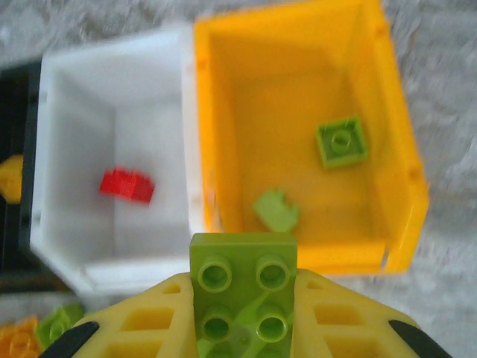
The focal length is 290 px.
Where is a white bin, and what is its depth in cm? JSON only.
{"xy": [118, 106], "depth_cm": 28.2}
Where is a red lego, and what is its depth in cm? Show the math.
Location: (130, 186)
Opposite edges: (103, 178), (152, 191)
Size in pixels = √((152 − 103)² + (191 − 178)²) = 51 px
True size ≈ 4.2 cm
Depth = focal length × true size / size in pixels = 290 × 4.2 / 51 = 23.9 cm
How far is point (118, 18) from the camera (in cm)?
31.2
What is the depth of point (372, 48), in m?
0.17
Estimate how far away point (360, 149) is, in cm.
21.5
